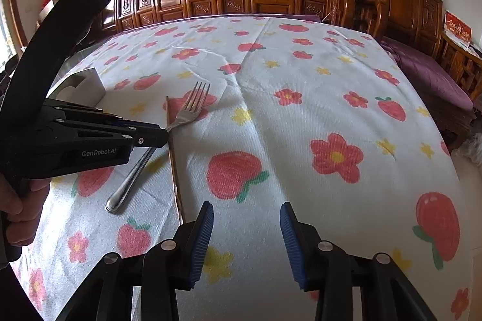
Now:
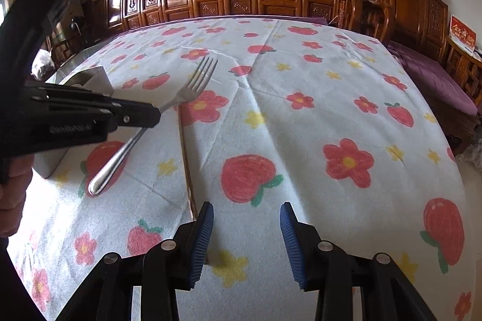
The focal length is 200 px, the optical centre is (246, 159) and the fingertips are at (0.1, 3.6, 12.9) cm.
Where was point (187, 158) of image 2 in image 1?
[174, 155]
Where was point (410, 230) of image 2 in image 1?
[402, 226]
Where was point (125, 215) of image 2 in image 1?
[115, 213]
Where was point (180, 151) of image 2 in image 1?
[168, 149]
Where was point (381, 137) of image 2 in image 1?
[372, 131]
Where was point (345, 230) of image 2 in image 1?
[333, 226]
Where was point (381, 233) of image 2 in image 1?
[371, 228]
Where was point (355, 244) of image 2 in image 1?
[343, 239]
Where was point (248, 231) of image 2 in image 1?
[233, 227]
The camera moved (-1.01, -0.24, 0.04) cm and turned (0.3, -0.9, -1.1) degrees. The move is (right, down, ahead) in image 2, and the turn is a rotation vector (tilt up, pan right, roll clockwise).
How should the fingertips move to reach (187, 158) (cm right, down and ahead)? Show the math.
Match in image 1: (174, 155)
Lens distortion: small
With the camera's turn undone = (174, 155) rotated by (-0.3, 0.9, 1.1) degrees = (178, 155)
Disparity in x = 178 − 187 = -9 px, too small to triangulate
Estimated depth ≈ 18.5 cm
Right of the camera = (x − centre x) × depth ÷ focal length = (187 − 246) × 18.5 ÷ 200 = -5.5 cm
Down from the camera = (y − centre y) × depth ÷ focal length = (158 − 159) × 18.5 ÷ 200 = -0.1 cm
Offset = (right, down, depth) − fingertips = (-5.5, -0.1, 18.5) − (0.1, 3.6, 12.9) = (-5.6, -3.7, 5.6) cm
Between the fingers? no
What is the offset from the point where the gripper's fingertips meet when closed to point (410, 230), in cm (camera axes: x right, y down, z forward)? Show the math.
Match in image 1: (402, 226)
Lens distortion: too large to triangulate
Estimated depth ≈ 12.3 cm
Right of the camera ≈ 14.6 cm
Down from the camera ≈ 6.4 cm
Offset = (right, down, depth) − fingertips = (14.6, 6.4, 12.3) − (0.1, 3.6, 12.9) = (14.5, 2.8, -0.6) cm
Between the fingers? no
